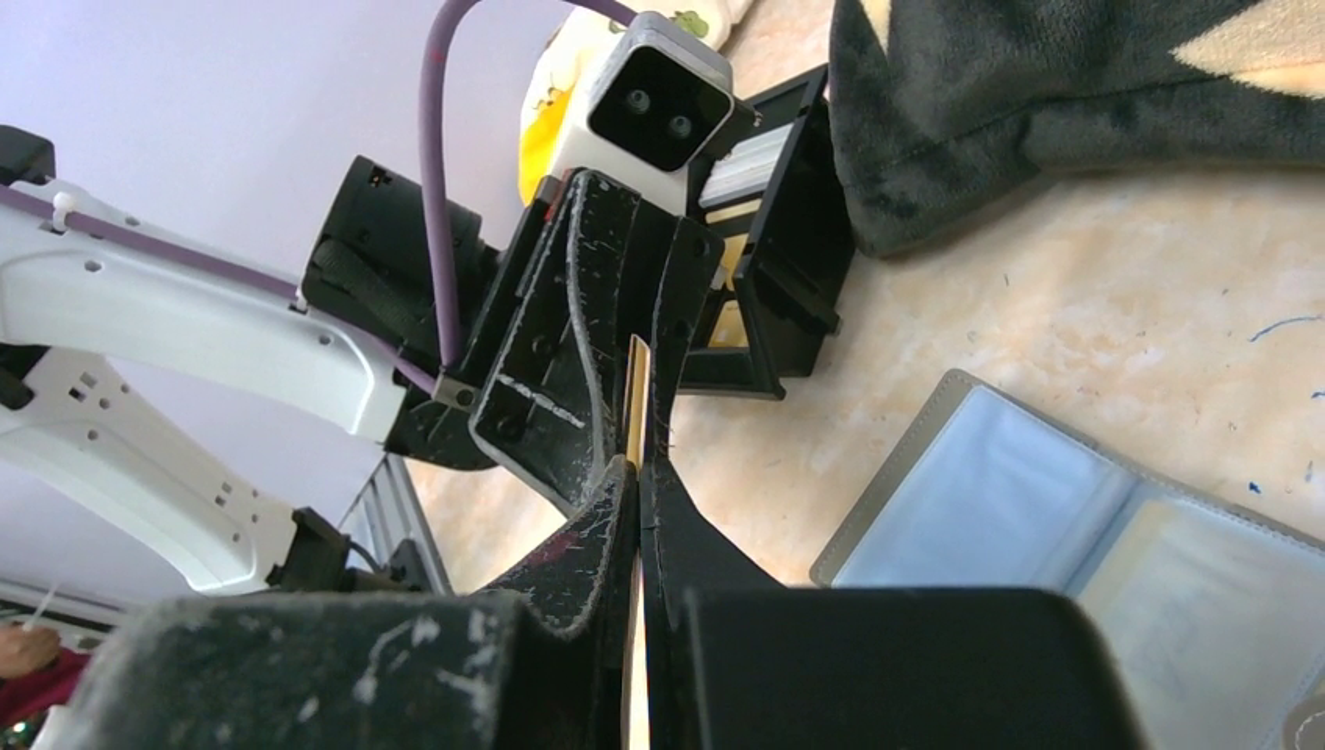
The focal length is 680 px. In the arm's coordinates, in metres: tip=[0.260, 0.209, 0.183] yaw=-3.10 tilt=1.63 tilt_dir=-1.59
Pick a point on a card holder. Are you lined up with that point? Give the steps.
Card holder: at (1005, 503)
Spot straight below the gripper: (978, 683)
Error right in the image ≈ 0.039 m
Error up in the image ≈ 0.044 m
Image right, in the arm's axes = (cos(yaw), sin(yaw)) = (cos(-3.10), sin(-3.10)) = (-0.999, -0.042)
Image up, in the arm's axes = (-sin(yaw), cos(yaw)) = (0.042, -0.999)
Move = error right · image right + error up · image up = 0.039 · (-0.999, -0.042) + 0.044 · (0.042, -0.999) = (-0.037, -0.046) m
Goal = tip + move = (0.260, 0.209) + (-0.037, -0.046) = (0.223, 0.163) m
Length of the move = √((-0.037)² + (-0.046)²) = 0.059 m
Lined up (within 0.02 m)? 0.059 ≥ 0.02, so no
